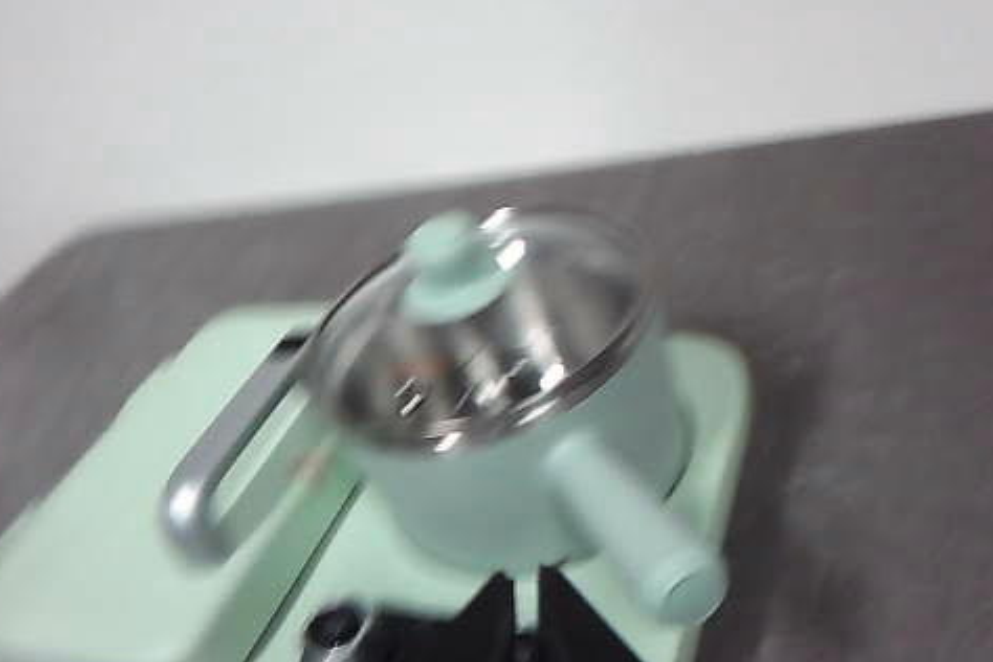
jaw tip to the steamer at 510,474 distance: 10 inches
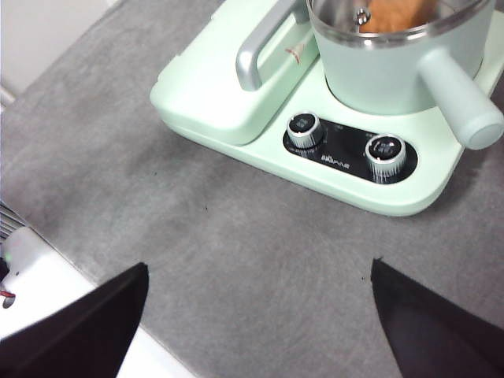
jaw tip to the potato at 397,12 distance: 11 inches
